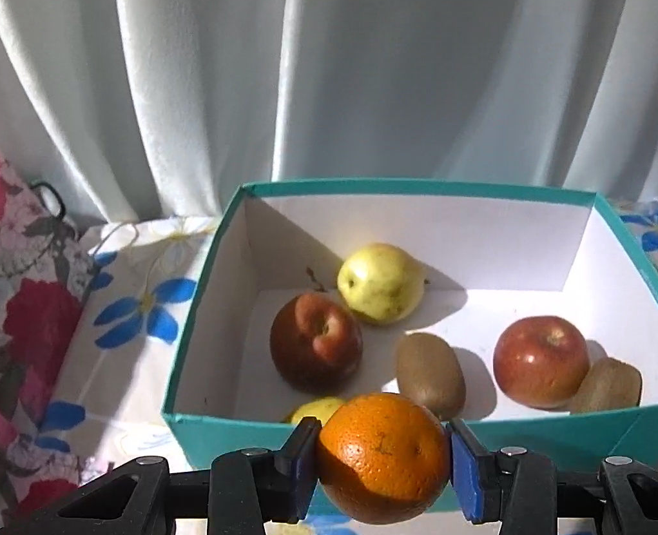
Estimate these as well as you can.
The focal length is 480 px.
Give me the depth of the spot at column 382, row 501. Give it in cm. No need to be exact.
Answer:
The spot at column 382, row 501 sits about 11 centimeters away.
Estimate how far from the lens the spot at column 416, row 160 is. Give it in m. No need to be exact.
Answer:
I'd say 0.51 meters.
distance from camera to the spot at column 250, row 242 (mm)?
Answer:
The spot at column 250, row 242 sits about 392 millimeters away.
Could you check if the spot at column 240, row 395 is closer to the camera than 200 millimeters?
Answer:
Nope.
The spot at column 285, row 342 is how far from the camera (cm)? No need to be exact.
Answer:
I'd estimate 32 centimeters.
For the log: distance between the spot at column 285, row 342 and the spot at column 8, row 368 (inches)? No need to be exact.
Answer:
roughly 9 inches
